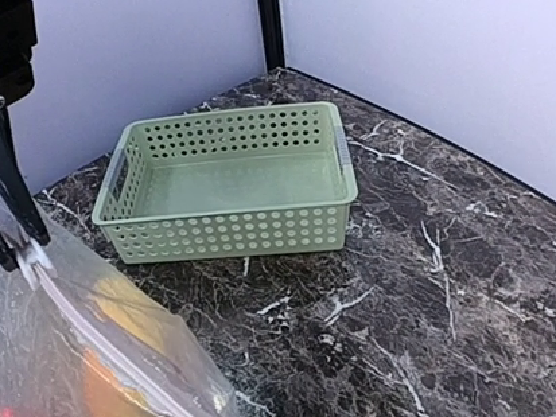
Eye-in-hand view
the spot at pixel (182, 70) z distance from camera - 32.3 inches
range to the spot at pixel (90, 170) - 27.6 inches
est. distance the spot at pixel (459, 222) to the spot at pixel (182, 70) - 21.8 inches
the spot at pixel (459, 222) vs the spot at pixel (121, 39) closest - the spot at pixel (459, 222)
